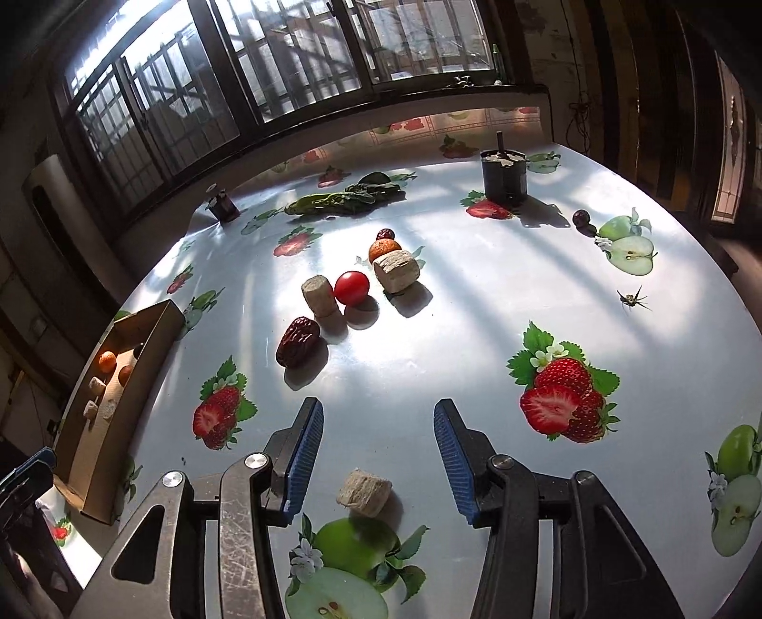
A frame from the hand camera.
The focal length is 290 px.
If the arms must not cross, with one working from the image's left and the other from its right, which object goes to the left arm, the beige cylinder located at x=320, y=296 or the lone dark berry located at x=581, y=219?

The beige cylinder.

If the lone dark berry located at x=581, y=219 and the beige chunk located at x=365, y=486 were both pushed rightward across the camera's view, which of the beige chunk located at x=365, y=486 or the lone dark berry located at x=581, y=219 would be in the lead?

The lone dark berry.

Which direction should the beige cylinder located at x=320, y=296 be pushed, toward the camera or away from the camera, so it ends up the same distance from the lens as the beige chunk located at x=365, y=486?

Toward the camera.

